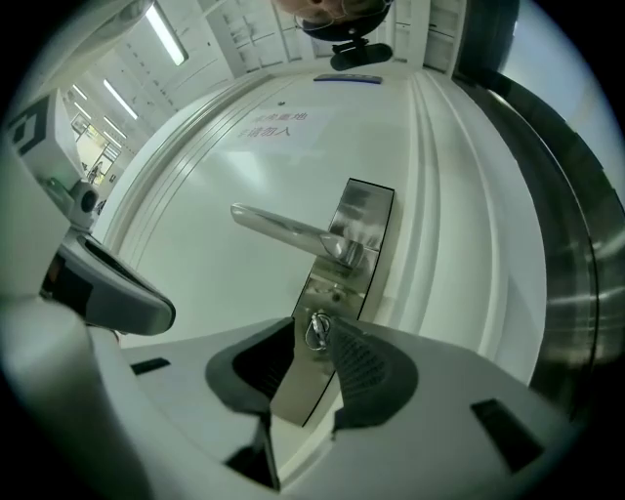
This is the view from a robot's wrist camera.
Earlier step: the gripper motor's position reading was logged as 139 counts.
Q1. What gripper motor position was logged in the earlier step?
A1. The logged gripper motor position was 139 counts.

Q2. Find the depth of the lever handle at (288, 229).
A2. 12.1 centimetres

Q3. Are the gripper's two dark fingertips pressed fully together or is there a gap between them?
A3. There is a gap between the two dark fingertips.

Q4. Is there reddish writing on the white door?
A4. Yes, there is.

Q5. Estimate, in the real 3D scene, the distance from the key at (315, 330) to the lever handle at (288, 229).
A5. 10.6 centimetres

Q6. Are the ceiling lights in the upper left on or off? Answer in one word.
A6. On

